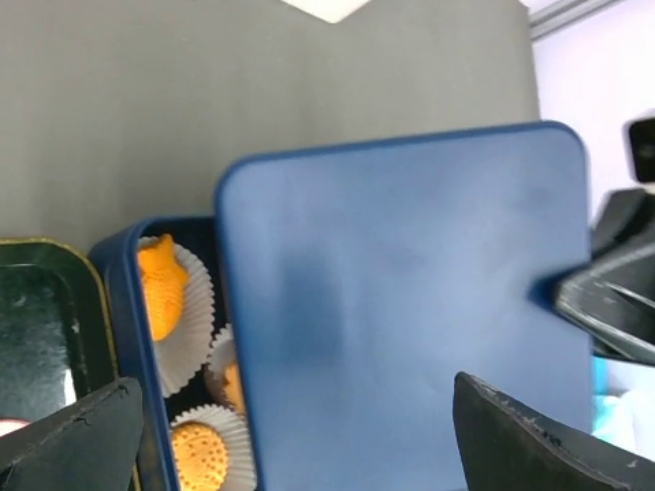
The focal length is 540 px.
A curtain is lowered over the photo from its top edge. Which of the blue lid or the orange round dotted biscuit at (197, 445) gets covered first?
the blue lid
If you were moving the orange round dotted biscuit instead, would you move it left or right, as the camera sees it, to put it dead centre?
right
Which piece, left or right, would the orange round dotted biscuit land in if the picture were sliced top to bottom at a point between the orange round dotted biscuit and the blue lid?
left
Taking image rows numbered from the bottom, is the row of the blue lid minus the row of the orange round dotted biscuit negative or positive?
positive
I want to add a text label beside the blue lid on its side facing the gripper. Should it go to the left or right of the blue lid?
left
